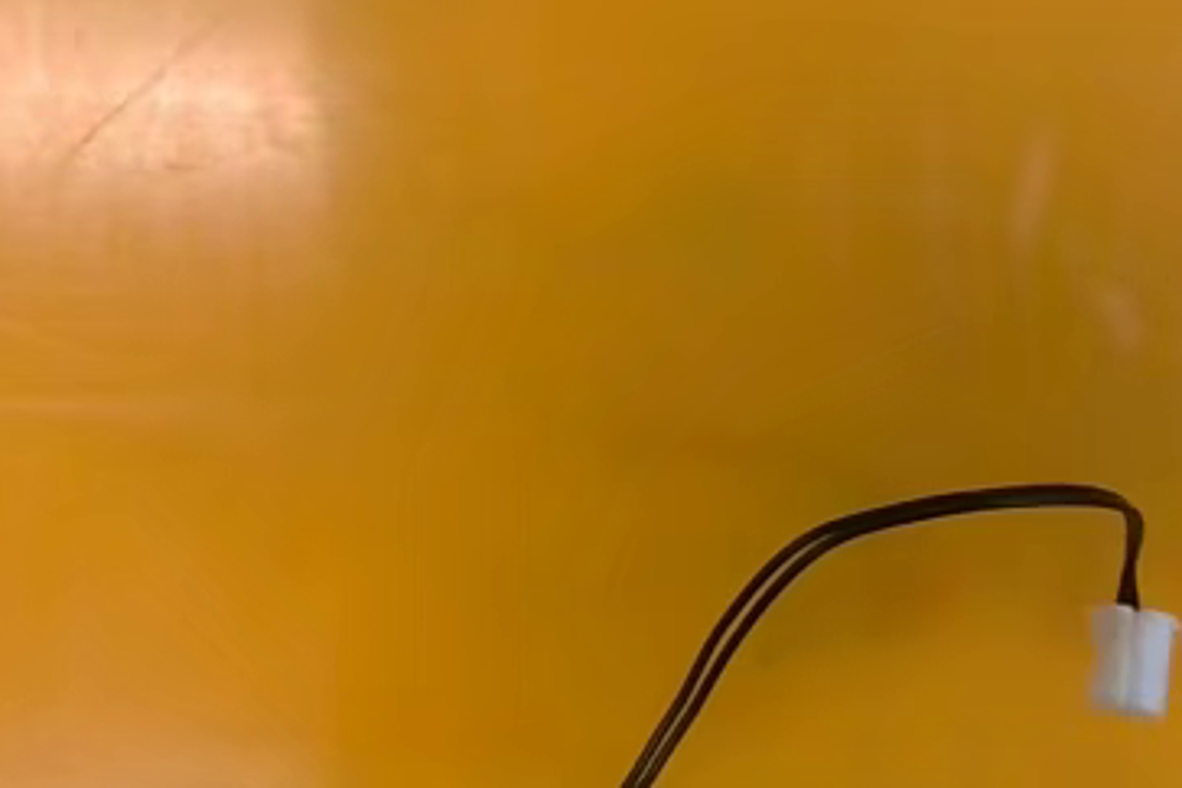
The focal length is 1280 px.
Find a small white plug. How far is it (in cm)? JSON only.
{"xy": [1131, 659], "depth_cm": 12.0}
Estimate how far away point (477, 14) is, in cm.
10.9
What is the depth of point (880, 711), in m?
0.12
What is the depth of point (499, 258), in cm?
11.3
